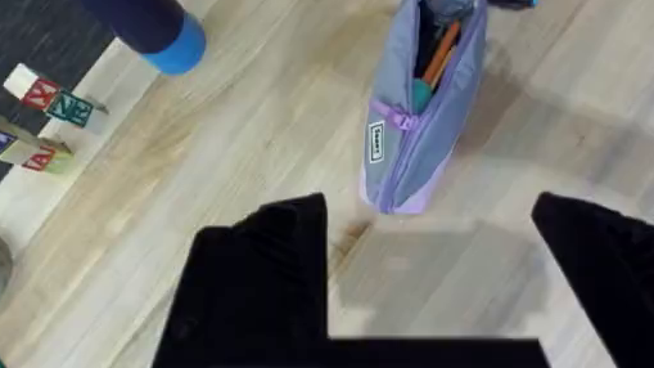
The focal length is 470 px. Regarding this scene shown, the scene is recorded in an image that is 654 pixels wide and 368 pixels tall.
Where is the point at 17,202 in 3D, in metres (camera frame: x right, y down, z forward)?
(-0.384, 0.023, 0.578)

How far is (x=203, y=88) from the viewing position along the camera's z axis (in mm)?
558

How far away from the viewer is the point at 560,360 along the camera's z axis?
43.4 centimetres

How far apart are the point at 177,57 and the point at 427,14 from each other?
28.3 centimetres

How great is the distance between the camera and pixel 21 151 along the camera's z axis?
50.2 cm

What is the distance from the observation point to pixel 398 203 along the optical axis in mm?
453

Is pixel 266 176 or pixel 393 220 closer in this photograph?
pixel 393 220

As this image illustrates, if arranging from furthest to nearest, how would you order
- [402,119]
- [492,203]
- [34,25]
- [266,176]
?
[34,25] → [266,176] → [492,203] → [402,119]

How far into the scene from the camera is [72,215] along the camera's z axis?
1.834 ft

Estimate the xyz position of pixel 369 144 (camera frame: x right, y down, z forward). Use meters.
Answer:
(0.042, -0.039, 0.463)

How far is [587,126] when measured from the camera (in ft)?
1.53

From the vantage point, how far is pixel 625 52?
1.552 feet

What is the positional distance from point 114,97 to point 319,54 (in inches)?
10.32

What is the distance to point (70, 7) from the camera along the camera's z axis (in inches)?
65.66

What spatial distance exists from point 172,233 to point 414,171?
0.28 meters

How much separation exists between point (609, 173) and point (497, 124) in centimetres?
11.4

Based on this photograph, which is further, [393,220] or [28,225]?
[28,225]

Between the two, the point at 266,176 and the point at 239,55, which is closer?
the point at 266,176

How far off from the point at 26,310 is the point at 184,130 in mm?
279

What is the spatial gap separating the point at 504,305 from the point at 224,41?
1.403 ft

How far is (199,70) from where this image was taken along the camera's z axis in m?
0.56

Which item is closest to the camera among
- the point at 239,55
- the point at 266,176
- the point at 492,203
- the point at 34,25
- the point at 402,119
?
the point at 402,119

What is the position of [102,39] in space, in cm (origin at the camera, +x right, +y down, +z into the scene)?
(-77.9, -50.1, 160.4)
